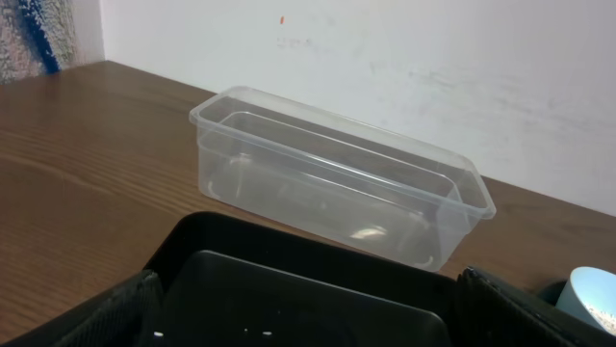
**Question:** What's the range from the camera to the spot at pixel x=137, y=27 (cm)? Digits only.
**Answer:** 59.5

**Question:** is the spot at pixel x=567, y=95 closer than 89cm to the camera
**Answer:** Yep.

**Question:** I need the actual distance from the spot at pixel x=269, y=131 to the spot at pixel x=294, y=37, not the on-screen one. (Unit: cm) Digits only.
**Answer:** 21.6

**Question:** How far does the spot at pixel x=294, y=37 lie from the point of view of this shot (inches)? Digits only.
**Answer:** 21.6

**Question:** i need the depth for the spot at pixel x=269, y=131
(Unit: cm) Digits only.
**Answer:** 43.6

